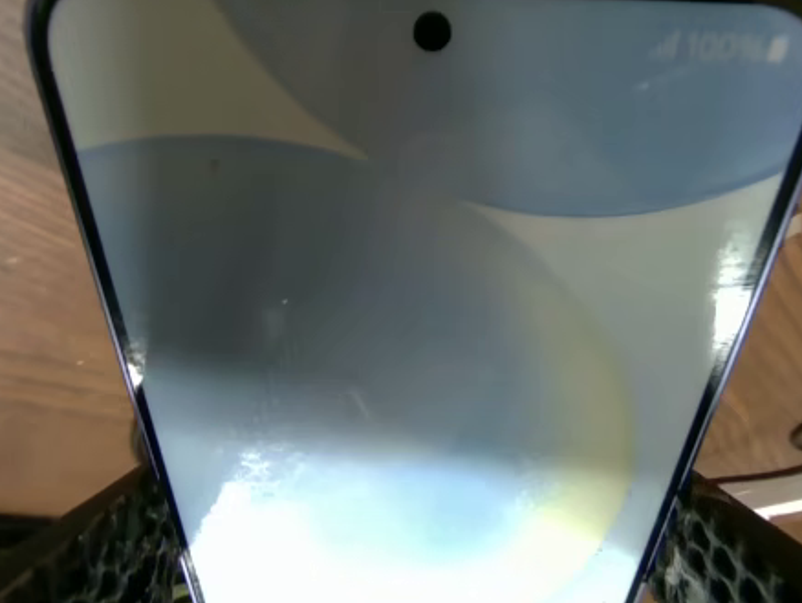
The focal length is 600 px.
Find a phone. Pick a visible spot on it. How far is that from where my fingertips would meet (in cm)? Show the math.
Where the fingertips would meet: pixel (421, 495), depth ~ 9.5 cm
Phone: pixel (427, 285), depth ~ 6.8 cm
Ahead = object depth - fingertip depth = 6.8 - 9.5 = -2.7 cm
Right of the fingertips ~ 0.1 cm
Down from the fingertips ~ -3.4 cm
Straight-line distance = sqrt(ahead**2 + right**2 + down**2) = sqrt((-2.7)**2 + 0.1**2 + (-3.4)**2) = 4.3 cm
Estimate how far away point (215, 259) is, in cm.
6.7
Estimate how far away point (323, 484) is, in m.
0.08
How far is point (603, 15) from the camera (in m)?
0.05
